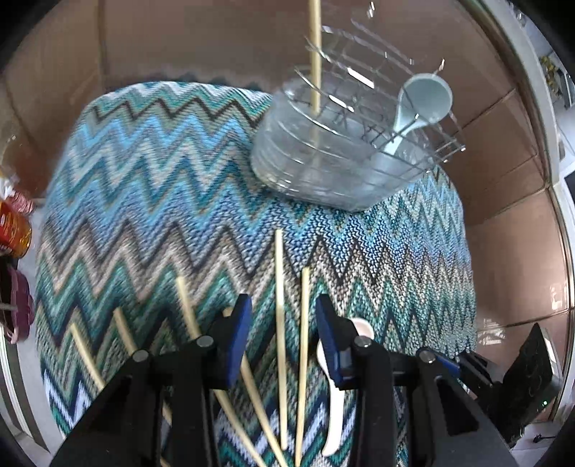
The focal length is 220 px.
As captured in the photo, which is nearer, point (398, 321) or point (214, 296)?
point (214, 296)

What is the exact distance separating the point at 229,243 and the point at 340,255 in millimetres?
102

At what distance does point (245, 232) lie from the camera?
17.7 centimetres

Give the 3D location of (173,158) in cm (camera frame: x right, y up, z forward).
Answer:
(-10.1, 7.6, 17.2)

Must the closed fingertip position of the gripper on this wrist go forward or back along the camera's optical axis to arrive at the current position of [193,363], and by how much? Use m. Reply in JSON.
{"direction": "back", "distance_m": 0.069}

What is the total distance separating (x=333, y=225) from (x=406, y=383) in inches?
6.38

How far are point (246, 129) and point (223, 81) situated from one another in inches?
3.87

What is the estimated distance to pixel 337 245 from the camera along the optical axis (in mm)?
204

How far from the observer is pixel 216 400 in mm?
129

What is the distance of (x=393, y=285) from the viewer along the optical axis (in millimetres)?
215

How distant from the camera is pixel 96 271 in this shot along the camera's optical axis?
12.4cm

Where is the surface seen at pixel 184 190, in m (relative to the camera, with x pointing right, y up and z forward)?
(-0.084, 0.043, 0.168)

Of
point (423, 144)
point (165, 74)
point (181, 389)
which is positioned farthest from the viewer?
point (165, 74)

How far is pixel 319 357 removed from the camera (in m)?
0.163

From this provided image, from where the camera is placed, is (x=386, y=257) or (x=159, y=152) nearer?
(x=159, y=152)

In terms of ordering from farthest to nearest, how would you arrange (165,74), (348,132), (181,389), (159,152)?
1. (165,74)
2. (159,152)
3. (348,132)
4. (181,389)

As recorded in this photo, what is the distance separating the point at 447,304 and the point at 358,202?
21.4 centimetres

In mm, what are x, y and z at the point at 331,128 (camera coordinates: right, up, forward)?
(28, 68, 118)

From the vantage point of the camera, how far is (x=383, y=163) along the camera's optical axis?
14.4 centimetres

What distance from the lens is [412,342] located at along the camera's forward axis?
0.205 meters

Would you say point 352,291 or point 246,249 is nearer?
point 246,249

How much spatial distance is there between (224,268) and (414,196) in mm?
266

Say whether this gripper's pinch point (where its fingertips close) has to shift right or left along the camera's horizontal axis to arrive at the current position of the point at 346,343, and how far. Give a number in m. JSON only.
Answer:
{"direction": "right", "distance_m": 0.025}

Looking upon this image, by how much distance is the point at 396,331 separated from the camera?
0.201 meters

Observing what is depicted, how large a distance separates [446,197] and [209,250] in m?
0.381

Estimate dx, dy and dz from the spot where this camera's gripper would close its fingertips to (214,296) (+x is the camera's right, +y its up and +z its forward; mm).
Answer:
(-52, -6, 23)

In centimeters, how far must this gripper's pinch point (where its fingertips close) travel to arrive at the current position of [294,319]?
4.8
